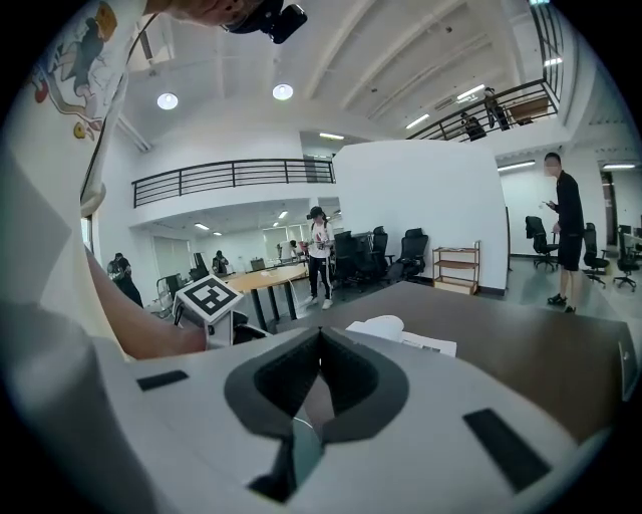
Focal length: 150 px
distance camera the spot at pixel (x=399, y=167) Looks like 260.5 centimetres.
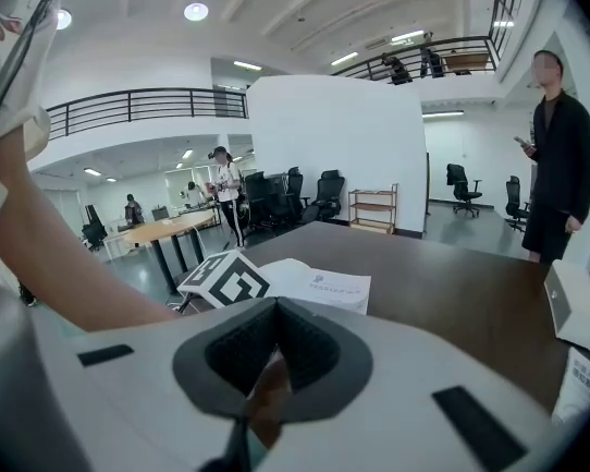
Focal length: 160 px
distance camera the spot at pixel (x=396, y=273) Looks like 46.5 centimetres.
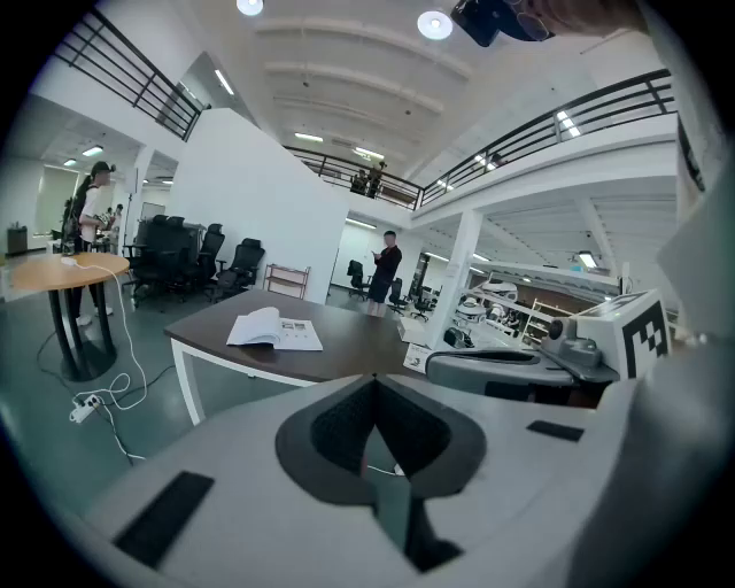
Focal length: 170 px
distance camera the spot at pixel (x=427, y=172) Looks like 648.0 centimetres.
